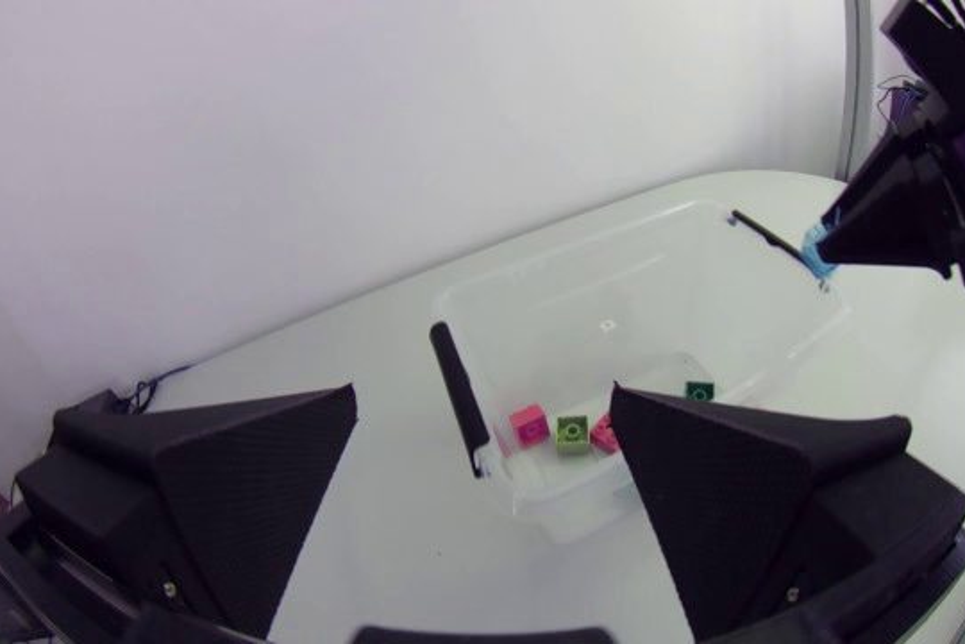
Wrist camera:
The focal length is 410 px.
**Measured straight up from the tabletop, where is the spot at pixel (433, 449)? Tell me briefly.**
It's 0 cm up.

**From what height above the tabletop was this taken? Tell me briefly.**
The camera is at 36 cm.

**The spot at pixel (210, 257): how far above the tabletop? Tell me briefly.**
Its height is 17 cm.

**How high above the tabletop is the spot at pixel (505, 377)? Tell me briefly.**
It's 8 cm up.

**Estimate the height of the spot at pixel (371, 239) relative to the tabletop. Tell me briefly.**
It's 9 cm up.

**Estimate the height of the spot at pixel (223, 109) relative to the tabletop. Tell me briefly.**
Its height is 37 cm.

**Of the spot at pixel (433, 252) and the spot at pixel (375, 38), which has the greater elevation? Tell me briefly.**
The spot at pixel (375, 38) is higher.

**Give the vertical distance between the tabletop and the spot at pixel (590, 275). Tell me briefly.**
It's 15 cm up.

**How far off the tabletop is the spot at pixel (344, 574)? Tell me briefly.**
Its height is 0 cm.

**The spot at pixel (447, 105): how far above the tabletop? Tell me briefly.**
Its height is 25 cm.

